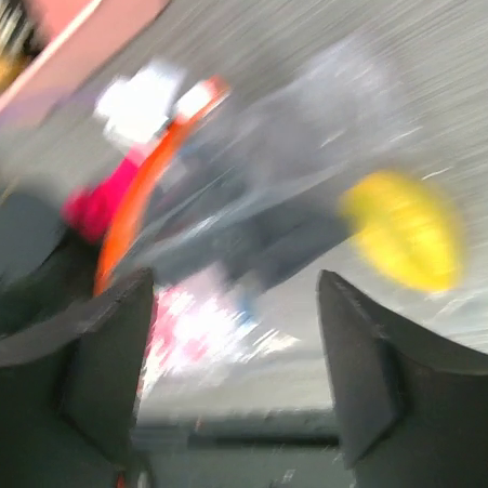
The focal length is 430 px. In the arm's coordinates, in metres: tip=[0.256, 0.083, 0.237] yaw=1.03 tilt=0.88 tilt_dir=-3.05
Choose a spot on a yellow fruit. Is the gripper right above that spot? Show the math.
Yellow fruit: at (408, 234)
Spot straight below the gripper: (394, 210)
Error right in the image ≈ 0.011 m
Error up in the image ≈ -0.017 m
Image right, in the arm's axes = (cos(yaw), sin(yaw)) = (cos(1.03), sin(1.03)) = (0.515, 0.857)
Image up, in the arm's axes = (-sin(yaw), cos(yaw)) = (-0.857, 0.515)
Move = error right × image right + error up × image up = 0.011 × (0.515, 0.857) + (-0.017) × (-0.857, 0.515) = (0.020, 0.001) m
Target = tip + move = (0.256, 0.083) + (0.020, 0.001) = (0.276, 0.084) m
Distance to move = √(0.020² + 0.001²) = 0.02002 m
Lined up (within 0.02 m)? 0.02002 ≥ 0.02, so no
